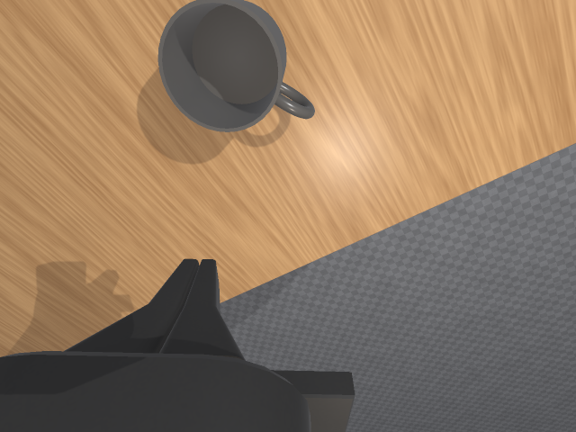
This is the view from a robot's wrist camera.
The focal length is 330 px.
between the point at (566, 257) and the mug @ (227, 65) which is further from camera point at (566, 257)
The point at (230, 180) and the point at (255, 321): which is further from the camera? point at (255, 321)
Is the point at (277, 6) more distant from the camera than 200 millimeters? Yes.
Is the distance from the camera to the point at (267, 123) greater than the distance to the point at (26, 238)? No.
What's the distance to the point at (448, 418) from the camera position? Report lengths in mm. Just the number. 2056
